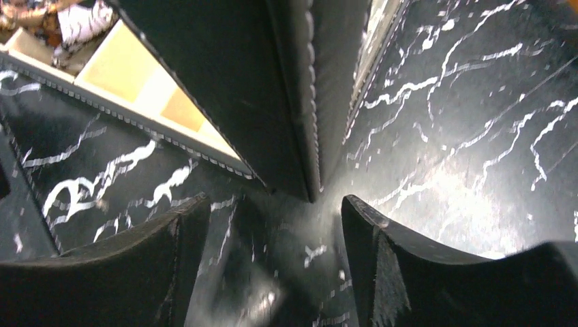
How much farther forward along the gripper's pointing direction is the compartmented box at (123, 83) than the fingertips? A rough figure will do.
9 cm.
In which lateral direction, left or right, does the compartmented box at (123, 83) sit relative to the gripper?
Left.
